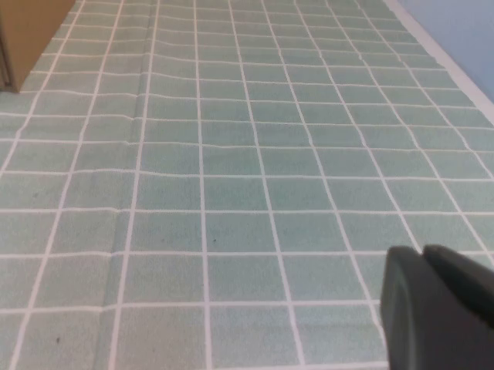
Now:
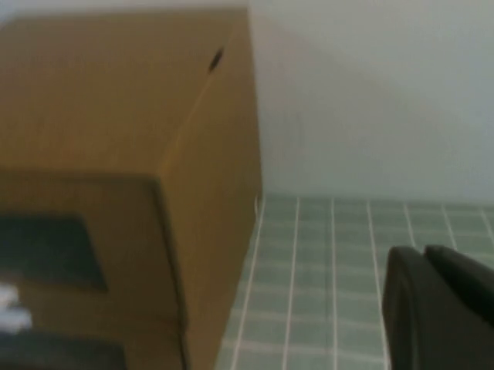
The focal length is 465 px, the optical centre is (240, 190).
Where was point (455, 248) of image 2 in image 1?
[264, 5]
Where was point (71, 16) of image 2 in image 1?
out of view
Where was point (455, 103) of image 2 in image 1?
out of view
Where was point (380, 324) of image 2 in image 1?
[192, 36]
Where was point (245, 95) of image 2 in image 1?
out of view
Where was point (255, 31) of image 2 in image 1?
out of view
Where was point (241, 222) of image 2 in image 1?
out of view
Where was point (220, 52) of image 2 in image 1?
out of view
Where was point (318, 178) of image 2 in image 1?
out of view
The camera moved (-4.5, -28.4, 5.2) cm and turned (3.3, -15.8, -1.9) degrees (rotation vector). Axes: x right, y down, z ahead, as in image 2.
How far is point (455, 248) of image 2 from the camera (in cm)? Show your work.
In image 1: (264, 5)
Lens distortion: small
With the camera's turn undone = (264, 5) rotated by (-3.3, 15.8, 1.9) degrees = (402, 29)
Parallax in y = 29 - 248 = -219 px
Pixels from centre = 29 - 190 = -161 px
Depth = (focal length × move down - pixels from centre × move ahead) / parallax = (465 × (-28.4) - (-161) × 5.2) / (-219) = (-13206 - (-837.2)) / (-219) = -12368.8 / (-219) = 56.5 cm
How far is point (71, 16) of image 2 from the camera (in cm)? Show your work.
In image 1: out of view, so can't triangulate
Depth ≈ 58.1 cm
